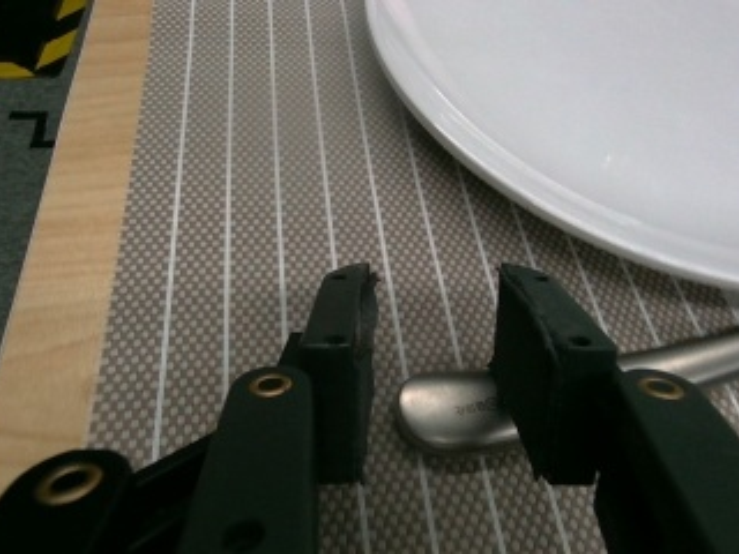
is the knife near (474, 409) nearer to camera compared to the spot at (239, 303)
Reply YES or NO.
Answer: YES
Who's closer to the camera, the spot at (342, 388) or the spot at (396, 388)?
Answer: spot at (342, 388)
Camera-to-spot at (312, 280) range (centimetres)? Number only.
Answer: 12.3
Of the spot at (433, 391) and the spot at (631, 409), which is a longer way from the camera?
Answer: spot at (433, 391)
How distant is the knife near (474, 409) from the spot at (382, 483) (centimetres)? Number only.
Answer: 2.5
